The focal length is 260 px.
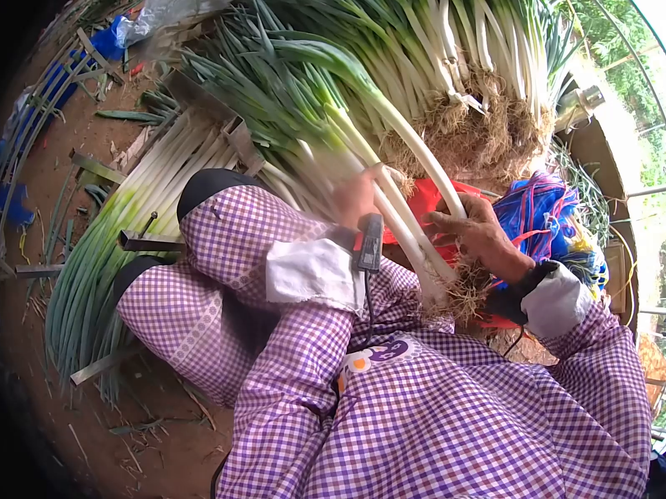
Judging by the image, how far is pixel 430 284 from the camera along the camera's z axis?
0.34 metres

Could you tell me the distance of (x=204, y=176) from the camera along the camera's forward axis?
302 mm

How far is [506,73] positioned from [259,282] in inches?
31.08

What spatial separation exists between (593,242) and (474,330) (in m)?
0.63

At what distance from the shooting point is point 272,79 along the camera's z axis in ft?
1.78

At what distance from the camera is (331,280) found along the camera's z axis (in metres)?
0.29

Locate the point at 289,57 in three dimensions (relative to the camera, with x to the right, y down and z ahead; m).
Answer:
(-0.115, -0.444, 0.469)

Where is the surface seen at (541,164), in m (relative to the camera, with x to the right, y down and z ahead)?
(0.929, -0.384, 0.822)

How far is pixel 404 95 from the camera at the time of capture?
22.74 inches

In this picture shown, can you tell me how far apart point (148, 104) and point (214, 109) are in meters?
0.66

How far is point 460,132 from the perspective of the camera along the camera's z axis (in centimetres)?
54.6

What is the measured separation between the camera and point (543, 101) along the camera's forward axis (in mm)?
469

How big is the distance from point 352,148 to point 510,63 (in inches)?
21.26

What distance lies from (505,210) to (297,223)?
60.5cm

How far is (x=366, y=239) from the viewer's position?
30.3 centimetres

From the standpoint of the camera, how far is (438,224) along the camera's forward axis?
0.33m

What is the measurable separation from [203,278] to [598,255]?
1.26 m

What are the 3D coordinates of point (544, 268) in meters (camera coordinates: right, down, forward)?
(0.266, 0.028, 0.241)
